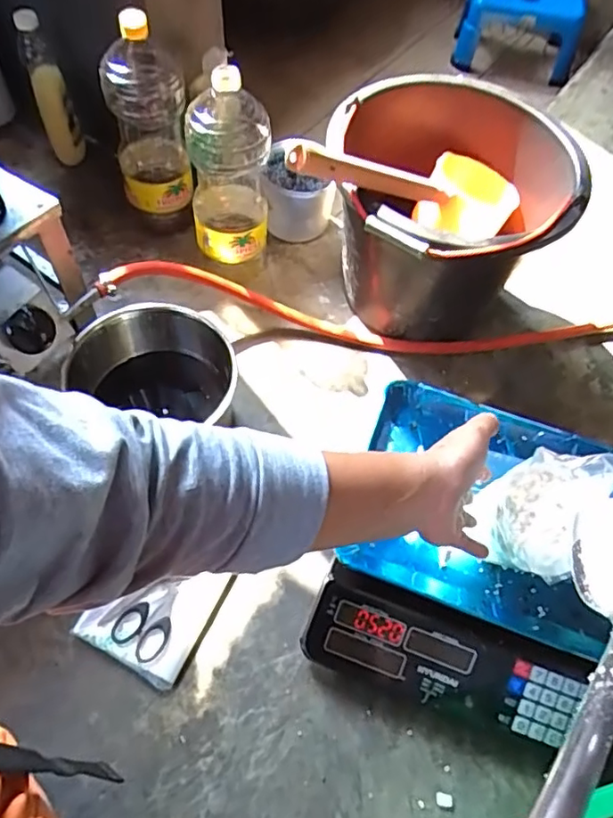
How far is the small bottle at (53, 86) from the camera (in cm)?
91.0
